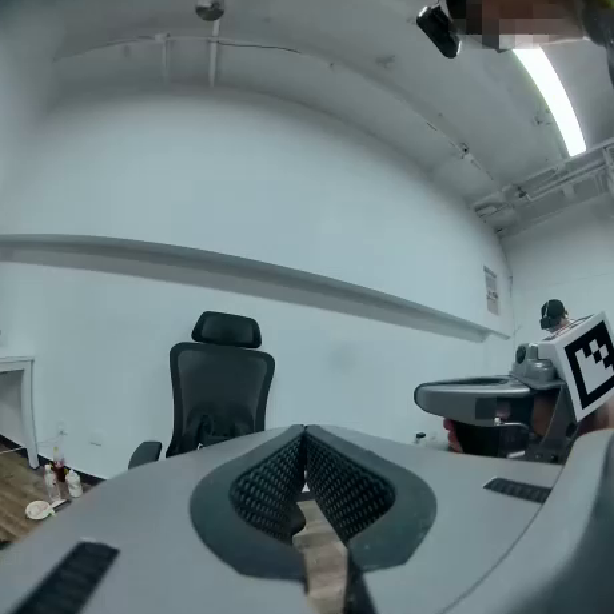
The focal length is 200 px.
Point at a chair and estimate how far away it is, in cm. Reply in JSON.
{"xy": [215, 387], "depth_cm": 90.1}
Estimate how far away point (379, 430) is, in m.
1.30
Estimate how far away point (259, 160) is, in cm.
102.1
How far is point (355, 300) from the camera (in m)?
1.33
